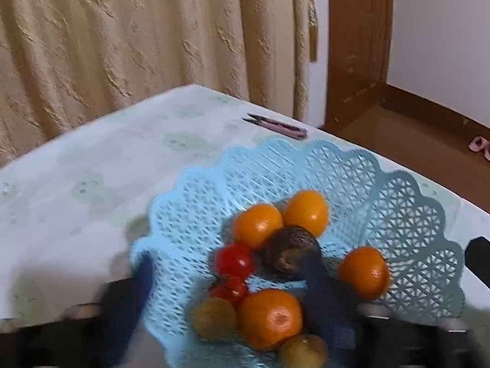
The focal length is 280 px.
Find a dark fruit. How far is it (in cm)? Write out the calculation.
Location: (289, 244)
Opposite edges: (273, 274), (307, 231)
Apparent size = √((307 - 273)² + (274 - 231)²) = 55 px
Actual size ≈ 3.8 cm
Distance = focal length × actual size / apparent size = 280 × 3.8 / 55 = 19.3 cm
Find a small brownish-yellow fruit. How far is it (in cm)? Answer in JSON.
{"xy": [302, 355], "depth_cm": 12.8}
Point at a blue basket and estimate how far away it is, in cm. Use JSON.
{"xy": [379, 209], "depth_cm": 21.0}
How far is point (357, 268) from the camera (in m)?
0.163
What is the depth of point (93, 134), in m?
0.403
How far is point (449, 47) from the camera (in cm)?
146.4
